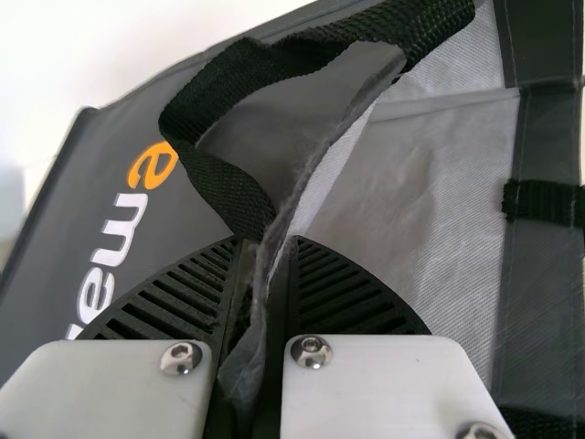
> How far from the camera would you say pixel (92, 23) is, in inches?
14.5 inches
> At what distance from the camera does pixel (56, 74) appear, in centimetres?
40.4 centimetres
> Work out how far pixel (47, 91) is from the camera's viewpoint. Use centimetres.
41.9 centimetres
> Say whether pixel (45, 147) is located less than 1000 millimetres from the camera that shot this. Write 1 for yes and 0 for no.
1
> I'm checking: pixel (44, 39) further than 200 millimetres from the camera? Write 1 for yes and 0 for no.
1
